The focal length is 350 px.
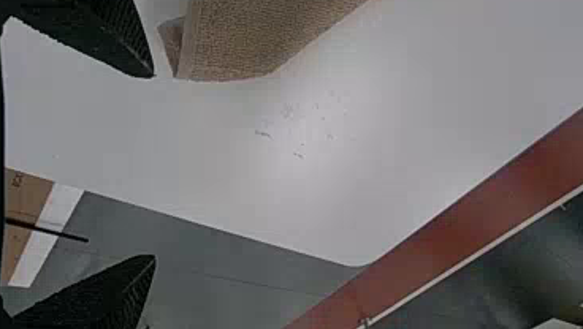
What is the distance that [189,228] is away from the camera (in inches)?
64.43

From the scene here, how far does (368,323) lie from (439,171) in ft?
10.294

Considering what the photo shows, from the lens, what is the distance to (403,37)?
0.960ft

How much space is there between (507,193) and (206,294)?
2008mm

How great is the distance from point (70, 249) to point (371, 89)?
66.18 inches

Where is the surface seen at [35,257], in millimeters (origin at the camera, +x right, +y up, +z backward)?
(-1018, -369, -1356)

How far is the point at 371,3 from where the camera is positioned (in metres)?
0.266

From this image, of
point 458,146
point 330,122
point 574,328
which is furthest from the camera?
point 574,328

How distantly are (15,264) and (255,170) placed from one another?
58.41 inches

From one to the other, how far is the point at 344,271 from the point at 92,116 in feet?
7.447

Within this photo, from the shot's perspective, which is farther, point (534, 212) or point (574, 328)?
point (574, 328)

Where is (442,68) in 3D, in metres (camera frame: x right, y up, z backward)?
(0.144, 0.091, -0.325)

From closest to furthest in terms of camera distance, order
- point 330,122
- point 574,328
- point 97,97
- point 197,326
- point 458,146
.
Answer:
point 97,97 < point 330,122 < point 458,146 < point 197,326 < point 574,328

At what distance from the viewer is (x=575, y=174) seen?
2245 millimetres

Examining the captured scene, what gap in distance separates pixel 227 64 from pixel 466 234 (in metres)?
2.615

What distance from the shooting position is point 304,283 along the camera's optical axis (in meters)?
2.319

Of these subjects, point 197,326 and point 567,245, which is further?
point 567,245

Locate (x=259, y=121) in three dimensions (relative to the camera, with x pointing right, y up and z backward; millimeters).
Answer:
(-30, 40, -315)

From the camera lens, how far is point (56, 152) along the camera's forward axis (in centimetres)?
28.6

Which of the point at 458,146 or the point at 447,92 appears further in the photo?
the point at 458,146

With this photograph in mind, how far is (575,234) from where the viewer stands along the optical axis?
3.006 m

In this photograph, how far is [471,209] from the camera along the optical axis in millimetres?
2212

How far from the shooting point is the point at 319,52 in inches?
11.16
